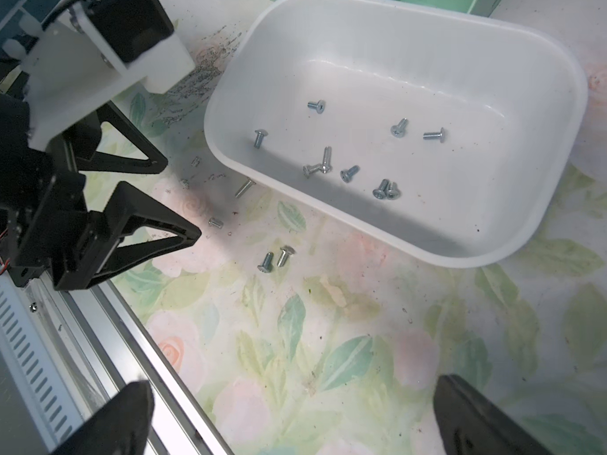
**Question:** Distance from the end of the fingers to the longer screw at column 380, row 192, please. Use cm.
**Answer:** My estimate: 19.5 cm.

